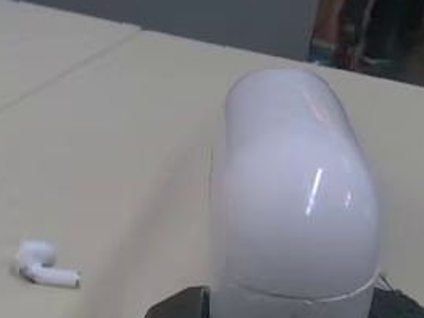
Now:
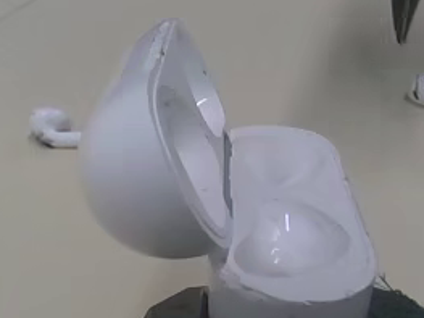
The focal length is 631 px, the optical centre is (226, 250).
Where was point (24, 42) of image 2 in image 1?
[3, 153]
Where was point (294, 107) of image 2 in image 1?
hidden
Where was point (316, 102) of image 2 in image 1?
hidden
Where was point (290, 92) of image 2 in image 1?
hidden
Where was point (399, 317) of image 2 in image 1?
on the gripper
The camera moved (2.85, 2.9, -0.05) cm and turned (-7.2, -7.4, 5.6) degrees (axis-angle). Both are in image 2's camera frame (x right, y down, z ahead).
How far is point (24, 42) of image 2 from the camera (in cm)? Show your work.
Match in image 1: (3, 153)
Lens distortion: small
With the camera's turn undone = (3, 153) rotated by (7.2, 7.4, -5.6) degrees = (75, 93)
Disparity in x = 75 − 24 = 51 px
Pixels from centre = 75 − 226 = -151 px
Depth = (focal length × move right − pixels from centre × move ahead) / disparity = (631 × 2.85 − (-151) × (-0.05)) / 51 = (1798.35 − 7.55) / 51 = 1790.8 / 51 = 35.1 cm
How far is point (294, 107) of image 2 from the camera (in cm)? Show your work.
Match in image 1: hidden, so can't triangulate
Estimated depth ≈ 28.0 cm
